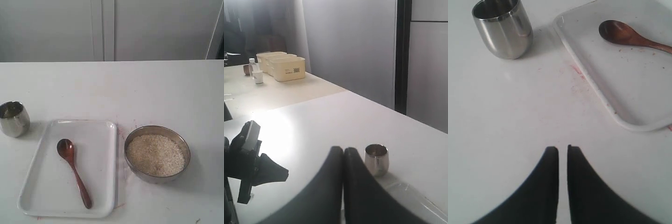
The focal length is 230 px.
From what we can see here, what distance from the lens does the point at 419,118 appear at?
1.460 metres

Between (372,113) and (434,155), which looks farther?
(372,113)

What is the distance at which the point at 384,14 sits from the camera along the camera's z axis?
1418 millimetres

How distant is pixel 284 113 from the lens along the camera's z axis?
3.797 ft

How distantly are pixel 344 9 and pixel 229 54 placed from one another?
91.7 cm

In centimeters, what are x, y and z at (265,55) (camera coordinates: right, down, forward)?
(-62.8, -50.9, 207.3)

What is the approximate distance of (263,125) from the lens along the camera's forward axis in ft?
3.443

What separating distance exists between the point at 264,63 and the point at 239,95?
21.52 inches

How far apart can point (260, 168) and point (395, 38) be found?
116.5 cm

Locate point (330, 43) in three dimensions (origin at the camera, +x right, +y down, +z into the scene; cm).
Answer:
(-4.4, -61.5, 206.3)

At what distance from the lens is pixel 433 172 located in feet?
2.258

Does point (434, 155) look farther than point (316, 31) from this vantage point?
No

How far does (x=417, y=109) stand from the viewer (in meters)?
1.451

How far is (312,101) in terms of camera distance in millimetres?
1285

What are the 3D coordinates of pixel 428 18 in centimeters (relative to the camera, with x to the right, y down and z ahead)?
(50.0, -50.5, 122.1)

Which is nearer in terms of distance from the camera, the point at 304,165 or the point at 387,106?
the point at 304,165

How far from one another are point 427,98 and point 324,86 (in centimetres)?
67.7

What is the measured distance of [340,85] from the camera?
6.939ft

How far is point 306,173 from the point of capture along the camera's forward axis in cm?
72.4

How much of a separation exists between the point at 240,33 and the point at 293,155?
2.206 m

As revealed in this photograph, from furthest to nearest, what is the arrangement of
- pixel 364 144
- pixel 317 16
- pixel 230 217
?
pixel 317 16 > pixel 364 144 > pixel 230 217

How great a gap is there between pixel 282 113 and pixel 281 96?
12.41 inches

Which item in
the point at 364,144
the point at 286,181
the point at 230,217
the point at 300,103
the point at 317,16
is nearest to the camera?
the point at 230,217
